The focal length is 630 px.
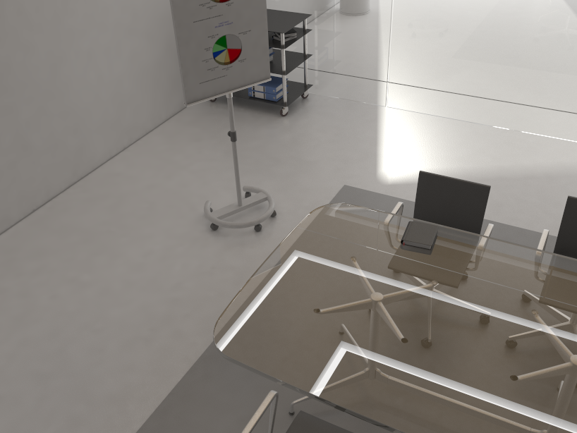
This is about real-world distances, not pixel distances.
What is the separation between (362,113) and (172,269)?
2.78 m

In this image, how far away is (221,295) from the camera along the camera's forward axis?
4115mm

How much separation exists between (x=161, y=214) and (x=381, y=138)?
7.13 feet

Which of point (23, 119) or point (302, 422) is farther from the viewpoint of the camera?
point (23, 119)

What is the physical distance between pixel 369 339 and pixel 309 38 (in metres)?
4.26

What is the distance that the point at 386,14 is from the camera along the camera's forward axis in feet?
19.1

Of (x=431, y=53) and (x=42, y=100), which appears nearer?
(x=42, y=100)

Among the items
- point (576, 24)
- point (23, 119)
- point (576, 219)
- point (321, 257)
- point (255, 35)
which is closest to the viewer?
point (321, 257)

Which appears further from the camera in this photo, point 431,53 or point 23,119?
point 431,53

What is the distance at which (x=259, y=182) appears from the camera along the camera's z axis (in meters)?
5.25

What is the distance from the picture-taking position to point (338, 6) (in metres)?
6.01

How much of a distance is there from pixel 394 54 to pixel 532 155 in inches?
62.7

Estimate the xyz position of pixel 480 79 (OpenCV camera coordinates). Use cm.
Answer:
(173, -124, 572)

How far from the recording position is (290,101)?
620 centimetres

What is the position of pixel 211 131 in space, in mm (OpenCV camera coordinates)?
(-744, -817, 6033)

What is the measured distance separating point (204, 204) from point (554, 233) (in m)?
2.58

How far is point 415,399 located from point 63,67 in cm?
385

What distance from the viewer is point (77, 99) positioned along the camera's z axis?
515cm

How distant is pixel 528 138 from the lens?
5.69m

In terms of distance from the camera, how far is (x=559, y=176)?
515 centimetres

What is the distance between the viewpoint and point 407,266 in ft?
10.4

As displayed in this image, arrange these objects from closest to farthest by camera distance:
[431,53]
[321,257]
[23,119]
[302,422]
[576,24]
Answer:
[302,422], [321,257], [23,119], [576,24], [431,53]

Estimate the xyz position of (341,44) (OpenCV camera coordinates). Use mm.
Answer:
(515, -1693, 6197)
